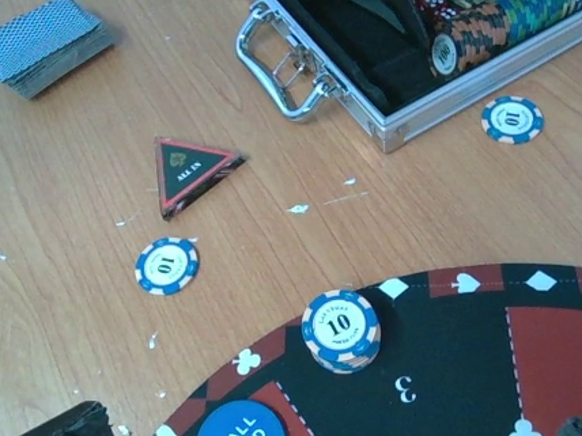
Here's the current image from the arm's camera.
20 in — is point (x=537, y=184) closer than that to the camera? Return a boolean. true
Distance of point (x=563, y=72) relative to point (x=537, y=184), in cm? 9.9 cm
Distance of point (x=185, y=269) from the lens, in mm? 336 mm
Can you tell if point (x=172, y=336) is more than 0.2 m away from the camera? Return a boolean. true
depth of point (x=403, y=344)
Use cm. 28.8 cm
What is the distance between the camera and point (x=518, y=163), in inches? 13.3 in
